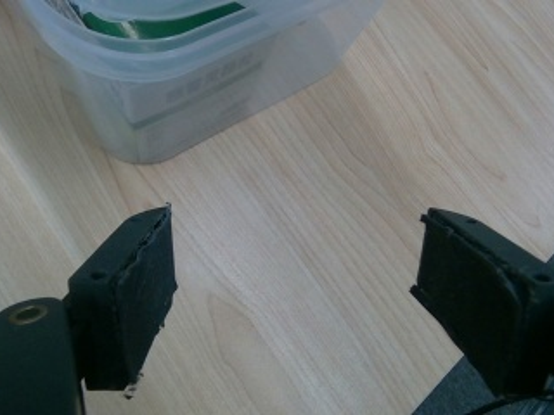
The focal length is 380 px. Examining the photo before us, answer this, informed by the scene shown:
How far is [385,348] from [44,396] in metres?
0.202

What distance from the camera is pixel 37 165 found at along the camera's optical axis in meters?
0.190

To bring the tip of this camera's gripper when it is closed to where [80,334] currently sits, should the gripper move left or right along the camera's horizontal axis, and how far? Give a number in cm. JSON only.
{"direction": "left", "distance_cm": 4.0}

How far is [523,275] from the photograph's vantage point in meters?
0.068

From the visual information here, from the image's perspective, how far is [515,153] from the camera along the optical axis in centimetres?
29.1

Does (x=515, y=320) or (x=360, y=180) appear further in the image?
(x=360, y=180)

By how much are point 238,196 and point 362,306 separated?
9.7cm

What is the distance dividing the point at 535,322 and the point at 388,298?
0.546 feet

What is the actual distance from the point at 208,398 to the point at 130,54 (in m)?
0.158

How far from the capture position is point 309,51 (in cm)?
20.4

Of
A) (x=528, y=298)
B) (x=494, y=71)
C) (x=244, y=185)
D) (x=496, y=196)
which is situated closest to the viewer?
(x=528, y=298)

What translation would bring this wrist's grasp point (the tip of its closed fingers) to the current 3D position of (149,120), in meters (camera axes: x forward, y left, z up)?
(0.052, 0.061, 0.045)

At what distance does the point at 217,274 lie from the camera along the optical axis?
0.202 metres

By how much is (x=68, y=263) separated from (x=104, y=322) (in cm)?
13.5

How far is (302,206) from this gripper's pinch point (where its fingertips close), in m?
0.116

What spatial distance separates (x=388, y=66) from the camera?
280 millimetres

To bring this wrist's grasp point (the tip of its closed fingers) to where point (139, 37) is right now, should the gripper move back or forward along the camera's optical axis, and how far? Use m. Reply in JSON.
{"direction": "forward", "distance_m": 0.024}

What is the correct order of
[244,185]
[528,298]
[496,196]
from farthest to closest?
1. [496,196]
2. [244,185]
3. [528,298]

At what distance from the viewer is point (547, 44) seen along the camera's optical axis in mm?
338

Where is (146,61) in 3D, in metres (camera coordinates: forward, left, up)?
(0.117, 0.042, 0.046)

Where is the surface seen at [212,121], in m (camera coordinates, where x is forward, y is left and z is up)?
(0.205, 0.036, 0.047)

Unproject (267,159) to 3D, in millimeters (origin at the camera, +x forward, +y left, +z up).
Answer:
(230, 6, 29)

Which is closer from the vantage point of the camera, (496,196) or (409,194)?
(409,194)

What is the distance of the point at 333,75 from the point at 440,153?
94mm

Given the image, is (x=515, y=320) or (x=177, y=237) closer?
(x=515, y=320)

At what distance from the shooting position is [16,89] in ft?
0.646

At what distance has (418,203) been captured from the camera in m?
0.253
